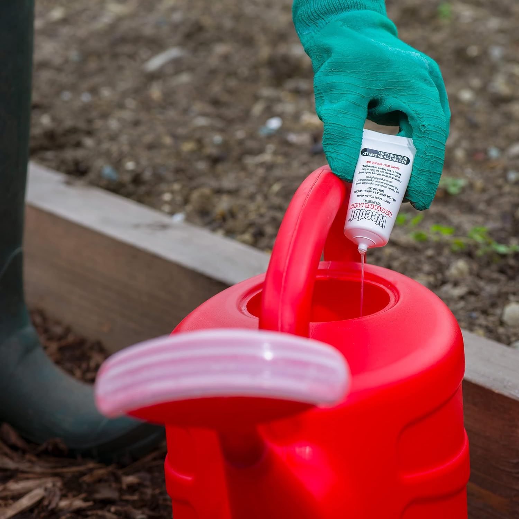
Which would measure longer end to end, the white plastic tube or the watering can spout? Answer: The watering can spout
Judging by the image, how wide do you think the white plastic tube is? Answer: Approximately 3.9 cm
How long is the watering can opening in reality? Answer: Approximately 12.6 cm
how far away is the white plastic tube from the camera in this shot Answer: Approximately 74.9 cm
In the actual world, the watering can handle near 304,252 is how far from the watering can spout near 221,379? Answer: Approximately 14.8 cm
Distance of the watering can opening from the lens? Answer: Approximately 83.4 cm
